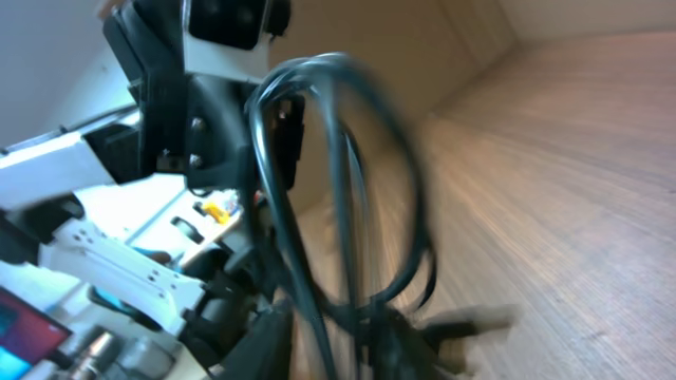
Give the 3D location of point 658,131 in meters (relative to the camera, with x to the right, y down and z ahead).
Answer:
(0.360, -0.065, 0.377)

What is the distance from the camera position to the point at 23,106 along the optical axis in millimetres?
1735

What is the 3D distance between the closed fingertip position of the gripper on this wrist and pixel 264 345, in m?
0.033

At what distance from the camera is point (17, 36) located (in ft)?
5.316

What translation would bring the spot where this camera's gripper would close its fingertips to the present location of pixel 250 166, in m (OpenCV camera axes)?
(-0.037, -0.045, 0.058)

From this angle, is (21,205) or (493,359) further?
(21,205)

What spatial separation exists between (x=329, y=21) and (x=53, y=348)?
1513 millimetres

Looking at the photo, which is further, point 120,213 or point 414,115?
point 120,213

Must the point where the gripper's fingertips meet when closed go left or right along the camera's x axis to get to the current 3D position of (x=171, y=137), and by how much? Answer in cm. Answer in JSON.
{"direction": "left", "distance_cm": 10.0}

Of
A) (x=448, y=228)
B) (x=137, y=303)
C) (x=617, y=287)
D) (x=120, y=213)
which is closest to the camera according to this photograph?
(x=617, y=287)

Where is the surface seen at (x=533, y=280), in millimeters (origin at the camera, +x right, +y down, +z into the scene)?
(203, 92, 346)

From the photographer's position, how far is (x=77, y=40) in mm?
1642

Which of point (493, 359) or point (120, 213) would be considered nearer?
point (493, 359)

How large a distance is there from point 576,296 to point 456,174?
313mm

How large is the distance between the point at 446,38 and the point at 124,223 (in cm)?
230.8

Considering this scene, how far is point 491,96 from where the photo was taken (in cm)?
73.1

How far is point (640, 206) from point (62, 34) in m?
2.198

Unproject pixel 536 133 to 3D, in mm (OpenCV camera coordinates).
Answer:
(311, -86, 525)

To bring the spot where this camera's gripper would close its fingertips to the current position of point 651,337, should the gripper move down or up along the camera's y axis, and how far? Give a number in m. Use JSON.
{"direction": "down", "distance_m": 0.074}

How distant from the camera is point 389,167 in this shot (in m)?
0.821

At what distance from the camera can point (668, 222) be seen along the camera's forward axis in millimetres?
301

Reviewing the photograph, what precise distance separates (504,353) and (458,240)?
17.5cm

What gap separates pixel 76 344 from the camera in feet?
4.752

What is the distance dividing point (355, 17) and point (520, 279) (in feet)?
2.404

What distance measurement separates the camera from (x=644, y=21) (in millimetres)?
523

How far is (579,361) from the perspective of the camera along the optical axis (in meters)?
0.267

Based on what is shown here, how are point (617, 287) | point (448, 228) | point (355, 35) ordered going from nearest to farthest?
point (617, 287) < point (448, 228) < point (355, 35)
